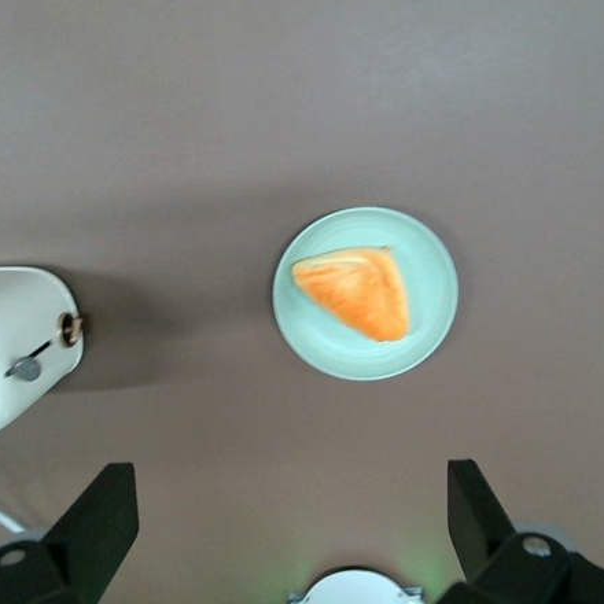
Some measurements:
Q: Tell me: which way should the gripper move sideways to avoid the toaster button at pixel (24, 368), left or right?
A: right
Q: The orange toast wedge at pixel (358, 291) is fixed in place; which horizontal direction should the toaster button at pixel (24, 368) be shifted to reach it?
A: right
